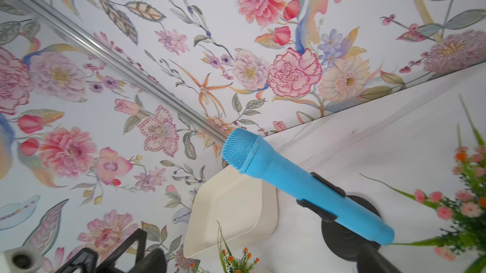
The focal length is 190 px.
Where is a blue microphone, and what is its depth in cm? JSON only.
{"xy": [247, 152], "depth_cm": 20.8}
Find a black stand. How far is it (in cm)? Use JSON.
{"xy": [345, 243], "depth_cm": 35.1}
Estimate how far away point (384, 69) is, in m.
0.41
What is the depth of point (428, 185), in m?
0.31
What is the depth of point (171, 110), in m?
0.72
